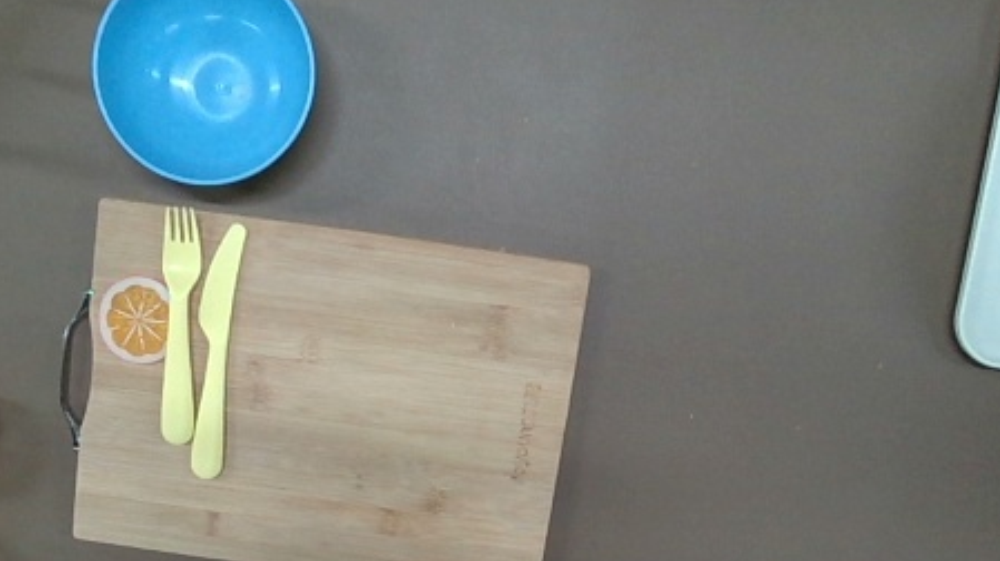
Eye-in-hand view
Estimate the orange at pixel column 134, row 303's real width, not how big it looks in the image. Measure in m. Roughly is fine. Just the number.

0.05

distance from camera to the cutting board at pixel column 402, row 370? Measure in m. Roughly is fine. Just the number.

0.58

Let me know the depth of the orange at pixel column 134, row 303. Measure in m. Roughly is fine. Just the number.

0.57

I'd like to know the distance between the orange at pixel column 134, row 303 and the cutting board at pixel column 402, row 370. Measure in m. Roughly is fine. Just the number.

0.18

